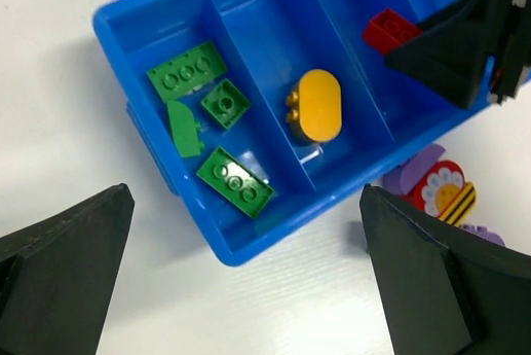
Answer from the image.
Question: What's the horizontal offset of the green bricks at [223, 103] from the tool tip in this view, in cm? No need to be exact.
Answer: 3 centimetres to the left.

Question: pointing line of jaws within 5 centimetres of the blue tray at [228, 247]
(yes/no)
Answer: No.

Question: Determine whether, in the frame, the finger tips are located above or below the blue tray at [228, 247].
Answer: Above.

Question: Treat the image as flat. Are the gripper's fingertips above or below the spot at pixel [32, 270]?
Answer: Above.

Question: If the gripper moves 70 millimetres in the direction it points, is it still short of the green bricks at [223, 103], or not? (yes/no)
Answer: Yes.

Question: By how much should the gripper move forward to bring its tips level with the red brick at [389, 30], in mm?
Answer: 207 millimetres.

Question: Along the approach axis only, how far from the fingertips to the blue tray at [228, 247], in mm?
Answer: 42 millimetres.

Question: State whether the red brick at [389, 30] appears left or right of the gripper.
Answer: Right.

